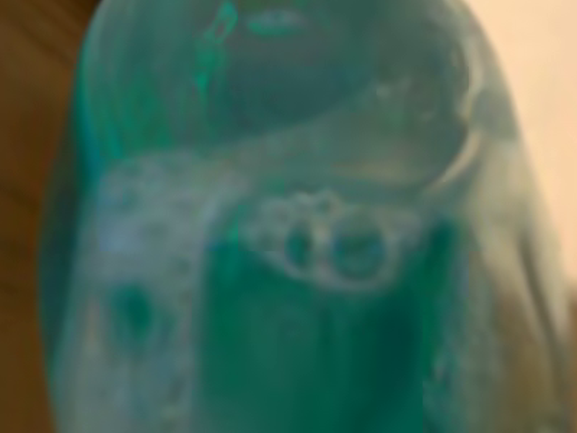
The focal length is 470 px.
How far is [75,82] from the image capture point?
0.224 m

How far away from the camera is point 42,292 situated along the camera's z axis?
219 millimetres

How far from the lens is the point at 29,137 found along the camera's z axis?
0.701ft

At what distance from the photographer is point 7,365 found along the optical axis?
21.2cm

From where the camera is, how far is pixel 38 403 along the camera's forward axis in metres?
0.225

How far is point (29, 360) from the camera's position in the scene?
22.0cm

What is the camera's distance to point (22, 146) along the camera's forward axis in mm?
212

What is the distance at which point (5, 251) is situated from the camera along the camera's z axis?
208mm

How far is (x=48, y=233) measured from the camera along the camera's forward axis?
0.218m
